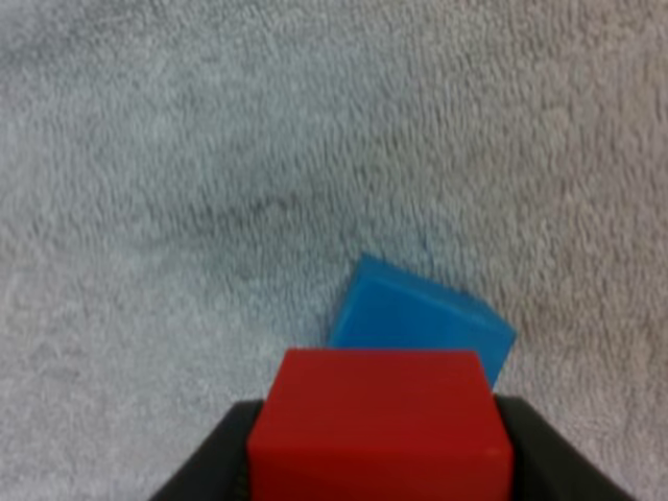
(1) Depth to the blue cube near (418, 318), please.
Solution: 15.1 centimeters
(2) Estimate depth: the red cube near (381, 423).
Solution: 9.5 centimeters
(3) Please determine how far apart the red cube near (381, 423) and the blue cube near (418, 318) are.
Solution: 5.8 centimeters
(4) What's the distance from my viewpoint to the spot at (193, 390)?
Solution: 19.9 centimeters
